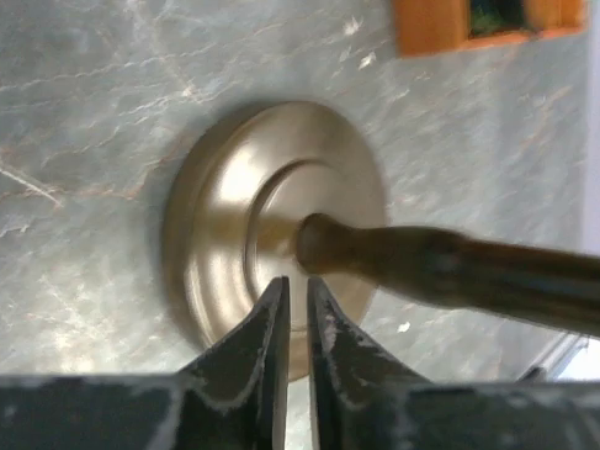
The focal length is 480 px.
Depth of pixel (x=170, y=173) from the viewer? 223 millimeters.
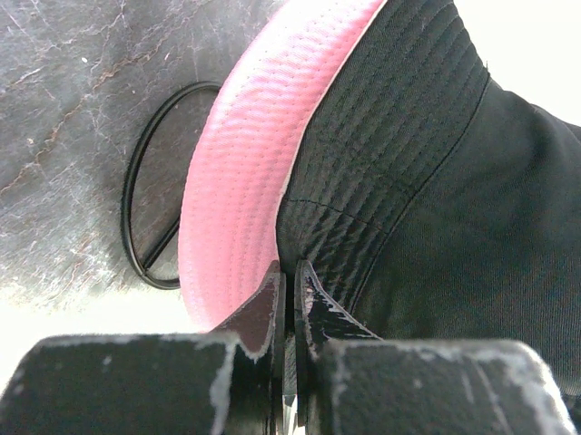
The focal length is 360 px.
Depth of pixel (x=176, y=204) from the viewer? 229 millimeters.
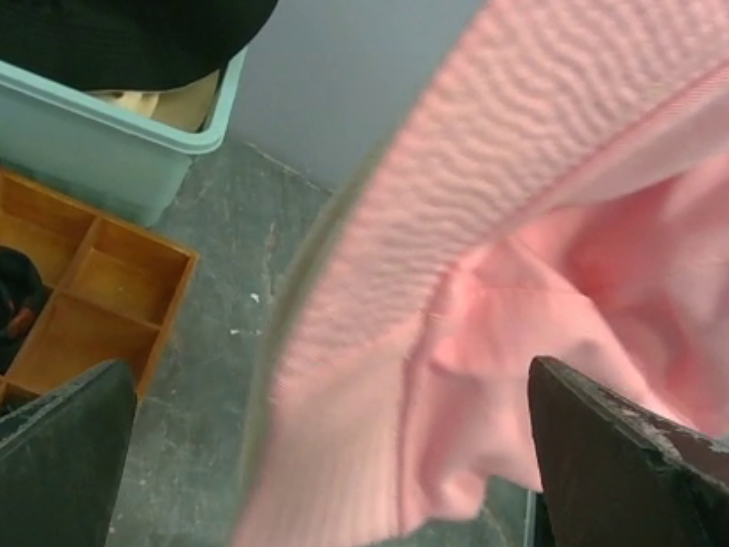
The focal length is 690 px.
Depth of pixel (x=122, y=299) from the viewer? 568 millimeters.
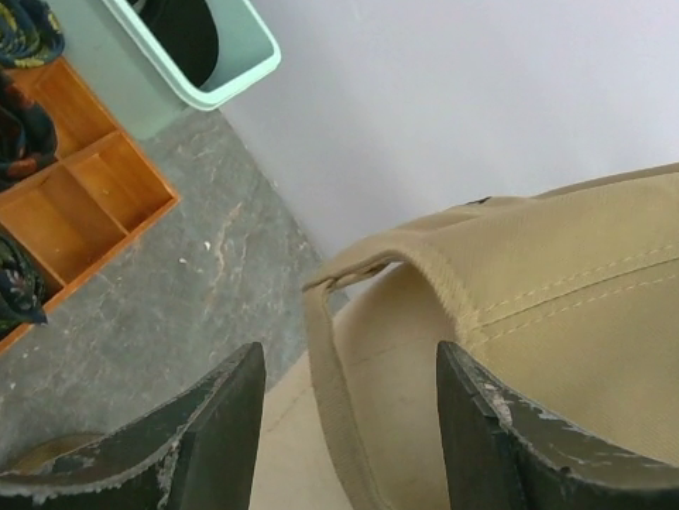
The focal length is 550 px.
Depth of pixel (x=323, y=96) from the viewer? 760 millimeters.
